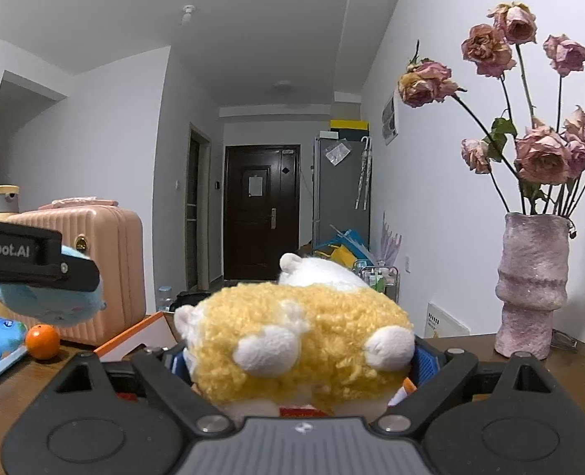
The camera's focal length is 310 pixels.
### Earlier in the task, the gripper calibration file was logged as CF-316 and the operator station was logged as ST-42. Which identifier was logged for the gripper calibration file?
The gripper calibration file was logged as CF-316.

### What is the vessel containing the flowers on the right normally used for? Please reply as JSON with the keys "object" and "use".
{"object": "vase", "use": "holding and displaying flowers"}

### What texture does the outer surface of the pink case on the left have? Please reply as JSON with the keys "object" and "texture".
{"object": "pink case", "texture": "vertical ridges"}

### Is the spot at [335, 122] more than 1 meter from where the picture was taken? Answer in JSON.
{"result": true}

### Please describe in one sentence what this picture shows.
A yellow and white plush object is held by a black gripper above a table in a white-walled room, with a pink suitcase-like case on the left, a vase of dried pink flowers on the right, and a dark door in the background.

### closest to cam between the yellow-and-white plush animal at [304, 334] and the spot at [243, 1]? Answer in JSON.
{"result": "yellow-and-white plush animal at [304, 334]"}

